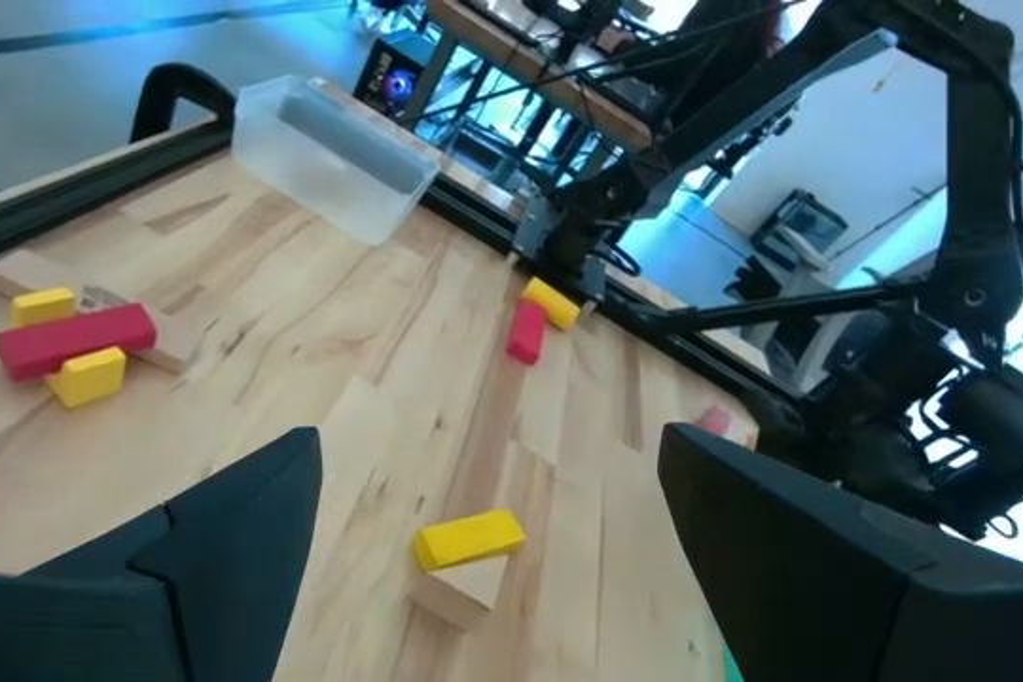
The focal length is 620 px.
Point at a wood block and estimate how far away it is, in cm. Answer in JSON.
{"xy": [455, 590], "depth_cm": 33.1}
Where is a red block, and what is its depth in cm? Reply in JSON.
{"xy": [38, 347], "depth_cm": 31.9}
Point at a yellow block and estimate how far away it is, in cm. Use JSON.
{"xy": [480, 537], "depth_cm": 38.2}
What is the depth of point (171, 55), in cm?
269.6
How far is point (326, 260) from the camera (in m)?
0.549
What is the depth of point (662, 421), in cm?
62.7
